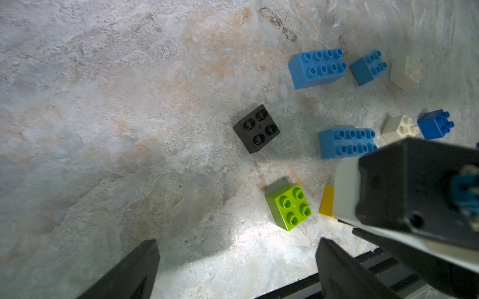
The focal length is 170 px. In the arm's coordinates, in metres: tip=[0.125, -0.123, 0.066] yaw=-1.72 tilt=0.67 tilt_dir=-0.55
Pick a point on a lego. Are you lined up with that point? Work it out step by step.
Lego: pixel (346, 142)
Going straight down, the gripper lands at: (216, 220)
Offset right in the picture ≈ 0.146 m
Offset up in the picture ≈ 0.074 m
Picture right, in the arm's axes = (cos(yaw), sin(yaw)) = (cos(-1.72), sin(-1.72)) = (-0.149, -0.989)
Picture up, in the arm's axes = (-sin(yaw), cos(yaw)) = (0.989, -0.149)
Move = offset right · picture right + offset up · picture up = 0.146 · (-0.149, -0.989) + 0.074 · (0.989, -0.149) = (0.051, -0.155) m
New position = tip + move = (0.125, -0.123) + (0.051, -0.155) = (0.176, -0.278) m
Length of the move = √(0.051² + (-0.155)²) = 0.163 m
Lined up (within 0.02 m)? 0.163 ≥ 0.02, so no
